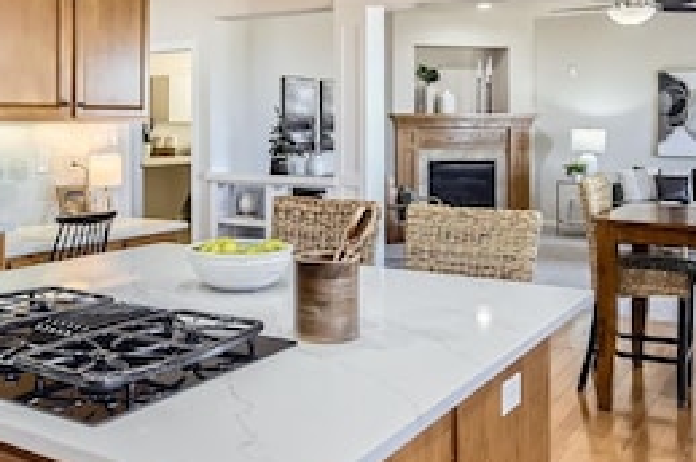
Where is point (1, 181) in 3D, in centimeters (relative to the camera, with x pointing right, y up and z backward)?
(-177, 26, -422)

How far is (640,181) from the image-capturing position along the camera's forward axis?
10.0 metres

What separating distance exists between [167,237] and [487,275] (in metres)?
2.21

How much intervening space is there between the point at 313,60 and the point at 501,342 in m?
7.45

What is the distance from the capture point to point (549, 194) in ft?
35.3

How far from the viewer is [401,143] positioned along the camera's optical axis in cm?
965

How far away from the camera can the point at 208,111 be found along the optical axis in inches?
277

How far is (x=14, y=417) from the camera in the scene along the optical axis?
1.28 m

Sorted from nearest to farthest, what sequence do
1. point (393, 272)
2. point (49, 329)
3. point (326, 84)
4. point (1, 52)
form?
point (49, 329) < point (393, 272) < point (1, 52) < point (326, 84)

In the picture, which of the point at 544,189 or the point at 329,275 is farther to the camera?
the point at 544,189

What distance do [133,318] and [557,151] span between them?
9.44 meters

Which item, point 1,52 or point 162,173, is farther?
point 162,173

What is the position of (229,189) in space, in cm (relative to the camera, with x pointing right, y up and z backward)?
(-97, 35, -682)

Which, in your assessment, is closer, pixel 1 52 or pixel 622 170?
pixel 1 52

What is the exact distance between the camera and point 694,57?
392 inches

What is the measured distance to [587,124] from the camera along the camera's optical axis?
413 inches

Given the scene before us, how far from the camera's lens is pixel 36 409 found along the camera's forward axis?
4.28 feet

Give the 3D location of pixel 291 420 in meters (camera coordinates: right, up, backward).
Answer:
(-0.09, -0.27, -1.29)

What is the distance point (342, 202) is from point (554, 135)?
26.3 ft

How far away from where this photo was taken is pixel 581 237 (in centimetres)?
1042

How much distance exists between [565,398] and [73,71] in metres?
2.92

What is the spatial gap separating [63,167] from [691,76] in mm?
7919

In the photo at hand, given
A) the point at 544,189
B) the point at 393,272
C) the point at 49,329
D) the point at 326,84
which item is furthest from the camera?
the point at 544,189
